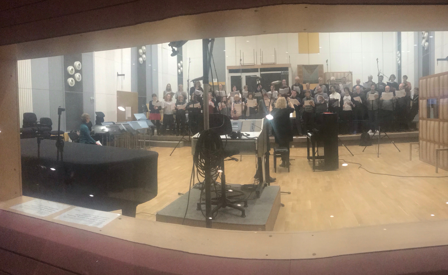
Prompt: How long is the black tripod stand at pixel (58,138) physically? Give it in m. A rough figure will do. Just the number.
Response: 0.70

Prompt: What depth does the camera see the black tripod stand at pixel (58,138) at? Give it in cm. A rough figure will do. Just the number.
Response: 436

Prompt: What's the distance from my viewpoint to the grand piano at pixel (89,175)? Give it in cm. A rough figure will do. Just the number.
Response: 422

